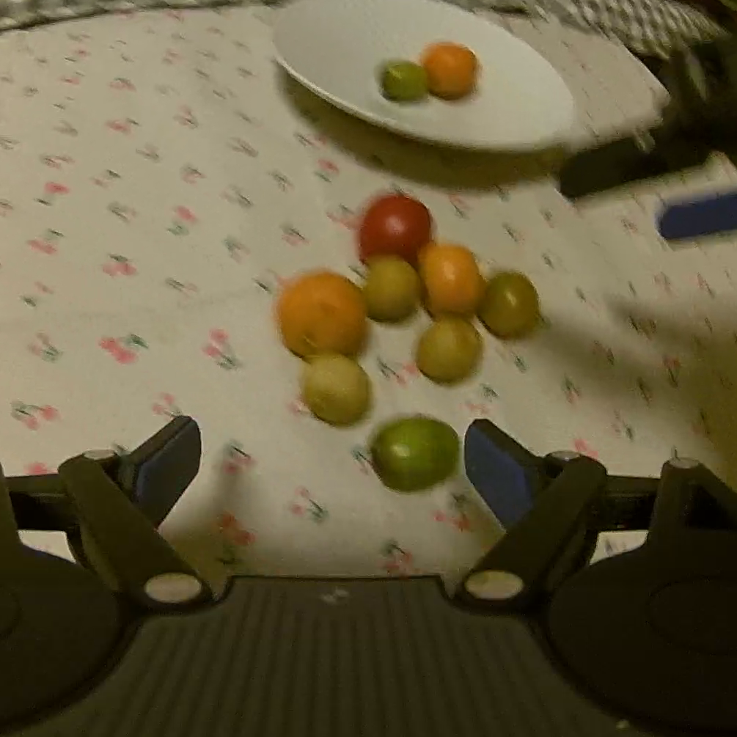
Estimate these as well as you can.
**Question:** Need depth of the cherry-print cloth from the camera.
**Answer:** 9.3 in.

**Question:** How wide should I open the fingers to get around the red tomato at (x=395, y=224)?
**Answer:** Roughly 1.3 in.

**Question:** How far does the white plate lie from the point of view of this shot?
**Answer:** It's about 14.1 in away.

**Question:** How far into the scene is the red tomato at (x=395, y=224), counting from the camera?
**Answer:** 9.7 in from the camera.

